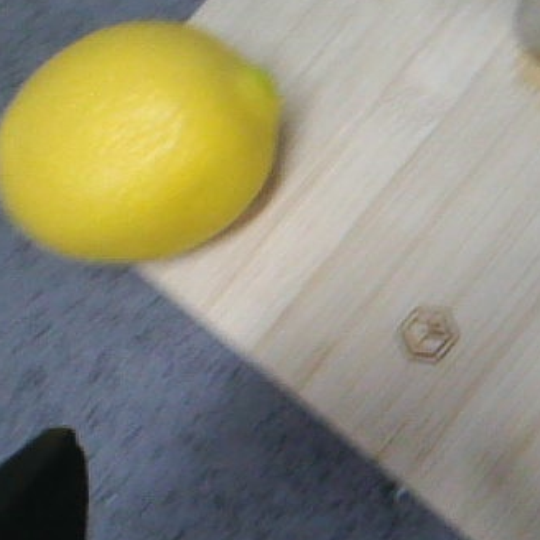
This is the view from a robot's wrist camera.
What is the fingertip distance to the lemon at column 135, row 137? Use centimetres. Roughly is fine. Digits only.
12
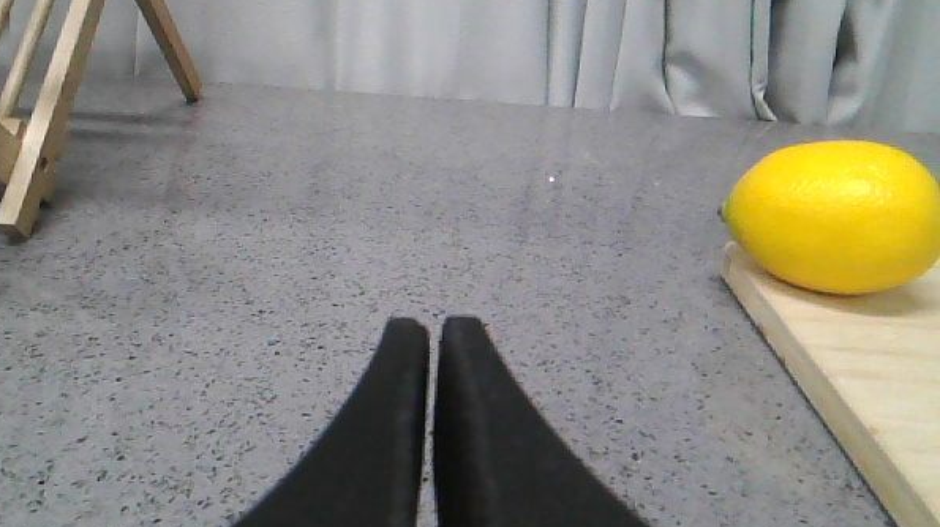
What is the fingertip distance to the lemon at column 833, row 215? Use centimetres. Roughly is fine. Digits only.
26
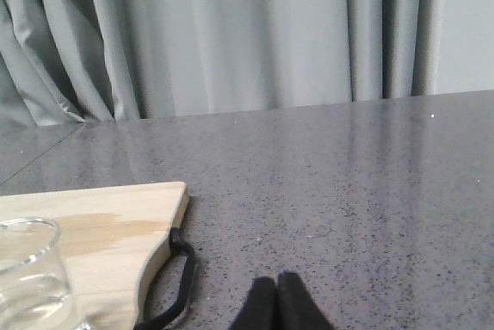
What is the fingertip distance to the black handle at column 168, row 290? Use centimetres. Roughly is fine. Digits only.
17
